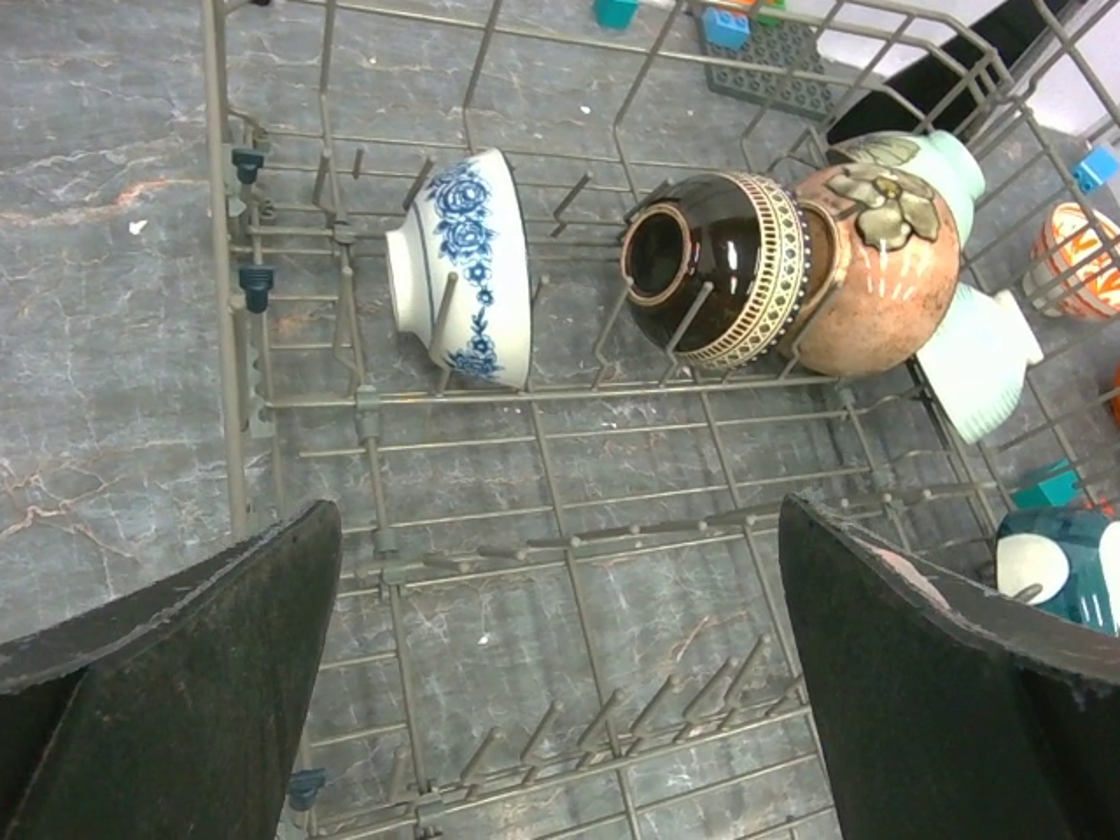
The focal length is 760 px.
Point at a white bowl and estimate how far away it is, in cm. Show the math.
Position in the image: (459, 235)
Edges: (448, 167), (469, 376)
Size in pixels = sqrt((469 - 448)**2 + (376 - 167)**2) = 210 px
Physical size ~ 9.5 cm
Distance = focal length * physical size / size in pixels = 760 * 9.5 / 210 = 34.4 cm
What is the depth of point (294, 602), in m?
0.123
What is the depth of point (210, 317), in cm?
40.0
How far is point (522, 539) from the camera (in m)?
0.410
